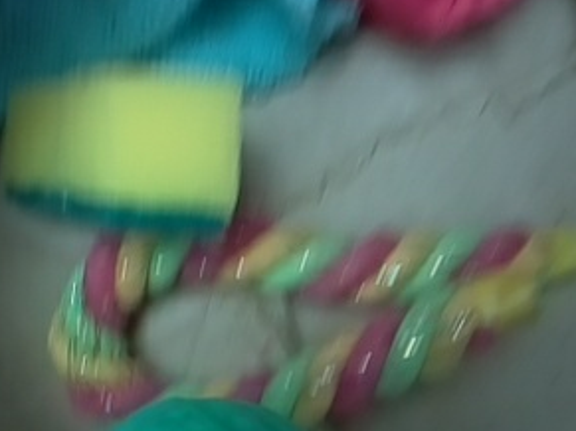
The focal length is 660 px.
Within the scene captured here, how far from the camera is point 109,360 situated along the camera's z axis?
164mm

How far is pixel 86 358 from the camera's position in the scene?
16.4 centimetres

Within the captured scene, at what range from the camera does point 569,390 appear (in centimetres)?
17.4

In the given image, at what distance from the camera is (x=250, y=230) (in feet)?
0.560

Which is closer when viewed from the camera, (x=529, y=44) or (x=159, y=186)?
(x=159, y=186)

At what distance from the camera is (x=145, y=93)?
128mm

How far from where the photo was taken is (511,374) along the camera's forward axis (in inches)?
6.88

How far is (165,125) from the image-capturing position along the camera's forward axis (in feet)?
0.422

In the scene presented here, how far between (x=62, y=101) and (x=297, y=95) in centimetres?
6.4

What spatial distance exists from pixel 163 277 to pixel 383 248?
5.6 centimetres

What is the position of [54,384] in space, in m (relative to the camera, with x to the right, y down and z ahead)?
(-0.064, 0.046, 0.170)

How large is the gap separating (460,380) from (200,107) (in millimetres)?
100

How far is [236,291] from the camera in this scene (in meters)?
0.169

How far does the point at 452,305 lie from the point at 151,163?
0.088m

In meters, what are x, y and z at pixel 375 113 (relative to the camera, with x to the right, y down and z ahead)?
(0.022, -0.026, 0.177)

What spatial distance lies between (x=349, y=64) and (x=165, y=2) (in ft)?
0.181

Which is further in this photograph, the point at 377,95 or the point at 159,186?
the point at 377,95

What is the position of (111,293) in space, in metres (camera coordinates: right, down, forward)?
(-0.044, 0.019, 0.162)

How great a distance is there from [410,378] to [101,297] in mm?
83

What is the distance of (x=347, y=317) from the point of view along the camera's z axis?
17.1cm
